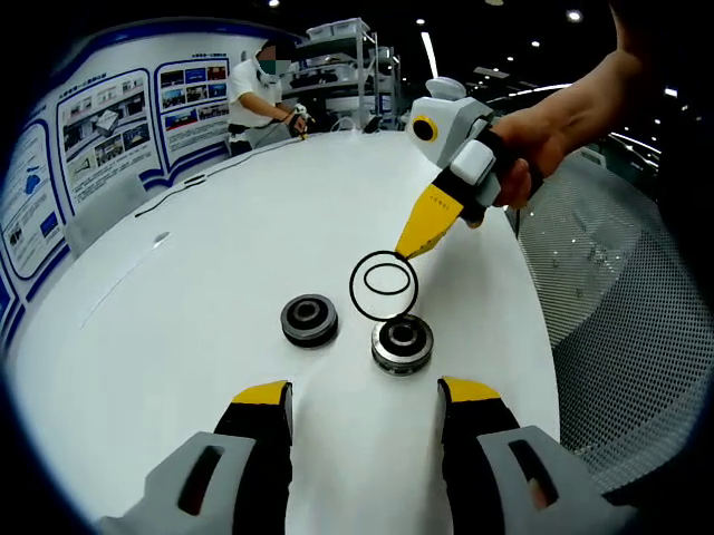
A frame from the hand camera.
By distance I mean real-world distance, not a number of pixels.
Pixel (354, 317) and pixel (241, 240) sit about 0.210m from each other.
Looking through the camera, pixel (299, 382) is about 0.144m away.
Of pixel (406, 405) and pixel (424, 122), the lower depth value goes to pixel (406, 405).
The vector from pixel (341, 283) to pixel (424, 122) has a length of 0.172m.
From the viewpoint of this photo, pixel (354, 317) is 0.189m away.
